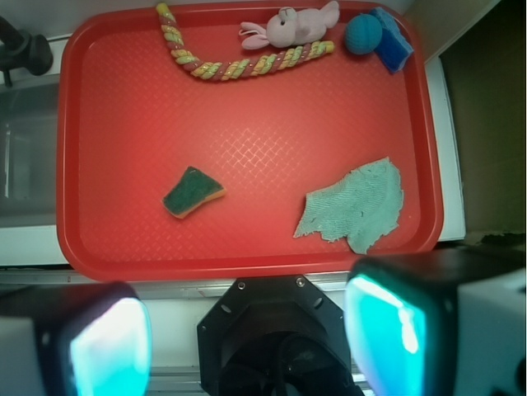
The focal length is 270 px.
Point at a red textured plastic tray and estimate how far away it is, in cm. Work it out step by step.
Position in the image: (278, 136)
Edge pixels: (58, 146), (433, 135)
Apparent size = √((433 − 58)² + (146 − 135)²) = 375 px
Real size ≈ 41.3 cm
Depth = focal length × real size ÷ apparent size = 270 × 41.3 ÷ 375 = 29.7 cm
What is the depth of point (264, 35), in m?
0.296
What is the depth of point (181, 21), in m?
0.304
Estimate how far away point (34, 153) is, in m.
0.298
